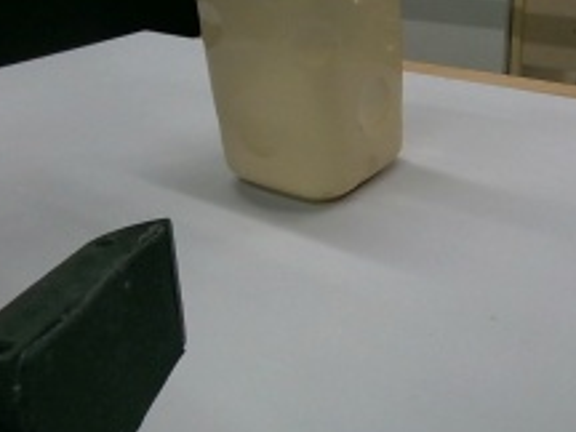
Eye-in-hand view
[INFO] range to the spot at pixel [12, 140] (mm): 440
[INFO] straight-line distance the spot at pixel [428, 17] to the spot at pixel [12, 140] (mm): 1327
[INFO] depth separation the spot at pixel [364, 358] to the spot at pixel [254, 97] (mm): 83
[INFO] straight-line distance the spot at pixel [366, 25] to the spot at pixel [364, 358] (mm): 156
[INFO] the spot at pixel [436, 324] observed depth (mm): 214
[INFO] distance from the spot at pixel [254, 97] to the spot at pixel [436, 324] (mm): 142
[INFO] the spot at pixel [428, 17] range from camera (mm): 1533
